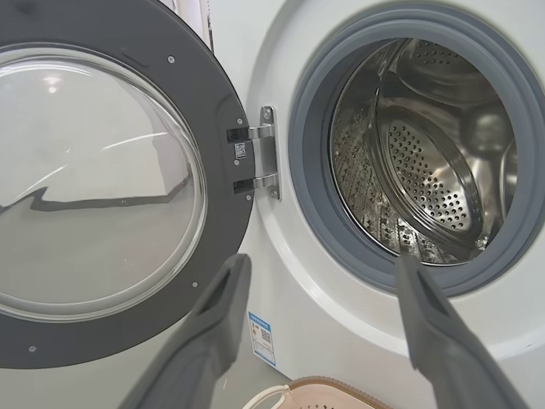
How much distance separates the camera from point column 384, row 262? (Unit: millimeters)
512 mm

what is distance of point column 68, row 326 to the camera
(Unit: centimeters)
45.8 cm

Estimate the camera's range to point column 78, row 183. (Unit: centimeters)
42.6 cm

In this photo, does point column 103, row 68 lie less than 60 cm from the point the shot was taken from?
yes

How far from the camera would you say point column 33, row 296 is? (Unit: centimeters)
43.2 cm

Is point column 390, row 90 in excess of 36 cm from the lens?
yes

